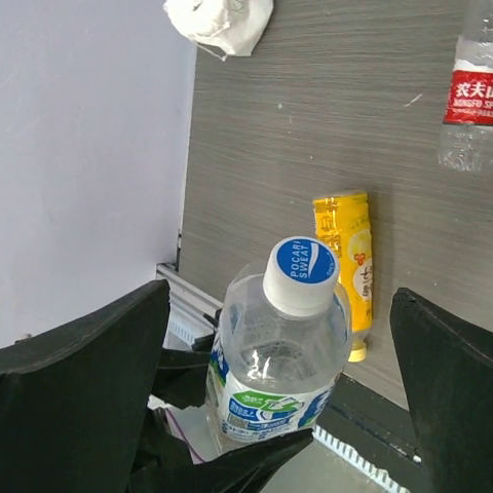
(1) Which is in closer range of the fingertips, the yellow bottle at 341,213 or the blue-white label at 307,261? Reply in plain English.
Solution: It would be the blue-white label.
(2) My fingers vs the red label at 483,98: how far apart, left to right? (Unit: centimeters) Reply in plain English.
Solution: It's 18.0 centimeters to the right.
(3) Looking at this photo, what's the depth of the red label at 483,98? (Unit: centimeters) Reply in plain English.
Solution: Approximately 35.9 centimeters.
